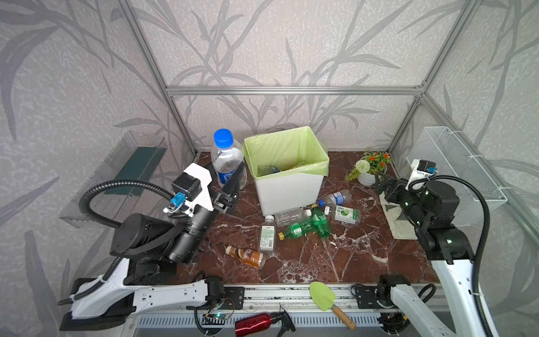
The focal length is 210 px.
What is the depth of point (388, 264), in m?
0.83
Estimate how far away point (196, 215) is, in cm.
36.7
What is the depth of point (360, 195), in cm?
104.6
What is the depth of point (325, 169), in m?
0.78
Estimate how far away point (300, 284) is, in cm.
78.5
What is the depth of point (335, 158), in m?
1.21
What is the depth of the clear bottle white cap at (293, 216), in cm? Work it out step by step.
Edge pixels: (275, 221), (311, 211)
Actual size ≈ 16.9 cm
Size in the image = sqrt((311 - 275)^2 + (221 - 211)^2) = 37 px
Distance from the camera = focal length * actual size / size in the image = 210 * 16.9 / 37 = 95.9 cm
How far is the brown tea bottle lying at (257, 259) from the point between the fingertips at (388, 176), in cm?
55.6
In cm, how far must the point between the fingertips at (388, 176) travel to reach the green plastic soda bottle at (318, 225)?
36.1
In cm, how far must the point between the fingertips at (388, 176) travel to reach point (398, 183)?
10.9
